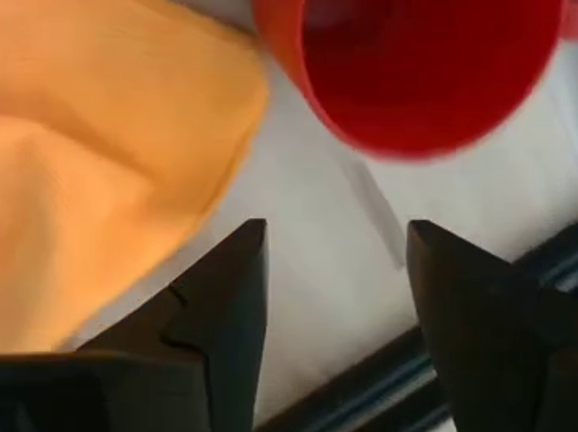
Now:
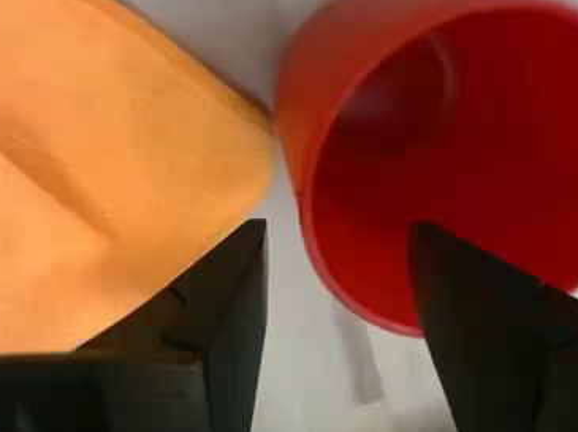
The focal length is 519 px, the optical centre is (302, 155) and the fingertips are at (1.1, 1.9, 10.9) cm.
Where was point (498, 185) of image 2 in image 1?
[459, 36]
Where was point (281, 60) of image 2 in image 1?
out of view
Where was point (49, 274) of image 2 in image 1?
[112, 218]
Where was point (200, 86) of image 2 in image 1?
[187, 26]
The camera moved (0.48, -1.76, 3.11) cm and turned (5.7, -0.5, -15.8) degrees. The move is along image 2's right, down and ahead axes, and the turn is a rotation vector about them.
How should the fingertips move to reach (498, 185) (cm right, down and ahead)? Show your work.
Match in image 1: (459, 36)
Lens distortion: small
Without the rotation = (459, 36) rotated by (-5.7, 0.5, 15.8) degrees = (481, 135)
Shift in y = 135 - 185 = -50 px
Pixels from centre = 135 - 155 = -20 px
Depth = (focal length * move down - pixels from centre * move ahead) / shift = (519 * (-1.76) - (-20) * 3.11) / (-50) = (-913.44 - (-62.2)) / (-50) = -851.24 / (-50) = 17.0 cm
Right of the camera = (x - centre x) * depth / focal length = (498 - 302) * 17.0 / 519 = 6.4 cm
Down from the camera = (y - centre y) * depth / focal length = (185 - 155) * 17.0 / 519 = 1.0 cm
From the fingertips = (right, down, depth) - fingertips = (6.4, 1.0, 17.0) - (1.1, 1.9, 10.9) = (5.3, -0.9, 6.1) cm
Between the fingers? no
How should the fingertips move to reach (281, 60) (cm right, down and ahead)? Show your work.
Match in image 1: out of view, so can't triangulate
Depth by eye ~ 18.4 cm
Right of the camera = (x - centre x) * depth / focal length = (281 - 302) * 18.4 / 519 = -0.7 cm
Down from the camera = (y - centre y) * depth / focal length = (60 - 155) * 18.4 / 519 = -3.4 cm
From the fingertips = (right, down, depth) - fingertips = (-0.7, -3.4, 18.4) - (1.1, 1.9, 10.9) = (-1.8, -5.3, 7.5) cm
Between the fingers? no
